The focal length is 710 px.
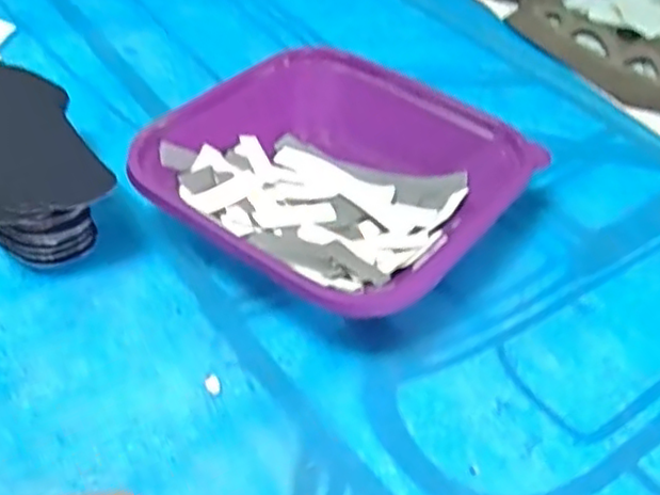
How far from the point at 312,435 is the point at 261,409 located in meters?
0.03

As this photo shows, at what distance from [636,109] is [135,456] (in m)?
0.44

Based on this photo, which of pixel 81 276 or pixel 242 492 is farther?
pixel 81 276

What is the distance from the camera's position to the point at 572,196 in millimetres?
453

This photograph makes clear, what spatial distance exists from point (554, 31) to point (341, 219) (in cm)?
32.9

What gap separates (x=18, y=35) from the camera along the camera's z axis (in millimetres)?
534

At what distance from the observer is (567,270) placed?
40.6 centimetres

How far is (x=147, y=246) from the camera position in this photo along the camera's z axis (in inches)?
15.23

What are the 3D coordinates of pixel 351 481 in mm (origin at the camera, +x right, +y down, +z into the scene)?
(9, 99, 300)

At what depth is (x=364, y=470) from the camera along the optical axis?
0.30 meters

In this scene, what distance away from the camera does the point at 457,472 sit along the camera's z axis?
30.7cm

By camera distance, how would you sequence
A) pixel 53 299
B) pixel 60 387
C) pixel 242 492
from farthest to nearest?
pixel 53 299 > pixel 60 387 > pixel 242 492

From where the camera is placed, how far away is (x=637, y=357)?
0.36m

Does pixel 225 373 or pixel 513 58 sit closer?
pixel 225 373

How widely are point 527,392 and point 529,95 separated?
284 millimetres

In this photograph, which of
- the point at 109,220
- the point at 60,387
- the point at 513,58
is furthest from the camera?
the point at 513,58

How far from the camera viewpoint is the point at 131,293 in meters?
0.36

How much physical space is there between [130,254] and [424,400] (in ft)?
0.57

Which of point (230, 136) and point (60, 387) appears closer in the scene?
point (60, 387)

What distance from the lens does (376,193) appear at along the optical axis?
0.43 meters

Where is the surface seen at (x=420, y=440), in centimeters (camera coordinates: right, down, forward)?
(4.1, 8.7, 31.8)

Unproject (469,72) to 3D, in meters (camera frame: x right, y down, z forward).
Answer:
(0.111, -0.140, 0.564)

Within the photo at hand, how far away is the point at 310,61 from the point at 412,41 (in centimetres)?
15.2
